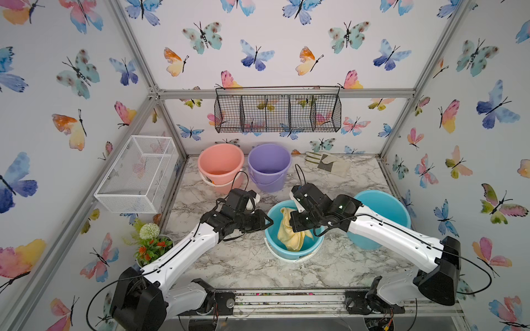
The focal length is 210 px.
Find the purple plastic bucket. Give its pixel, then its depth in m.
(269, 172), 0.916 m
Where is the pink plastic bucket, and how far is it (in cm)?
(222, 164), 95.8 cm
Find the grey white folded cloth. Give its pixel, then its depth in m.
(328, 161), 1.197 m
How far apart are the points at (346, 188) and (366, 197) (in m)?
0.245
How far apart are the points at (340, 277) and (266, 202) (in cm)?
45.3
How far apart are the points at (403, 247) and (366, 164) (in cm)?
82.1
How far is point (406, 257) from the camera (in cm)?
45.7
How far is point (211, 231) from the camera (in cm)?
53.7
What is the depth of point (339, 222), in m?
0.503
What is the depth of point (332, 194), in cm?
106.8
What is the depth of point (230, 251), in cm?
87.9
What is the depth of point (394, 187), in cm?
115.1
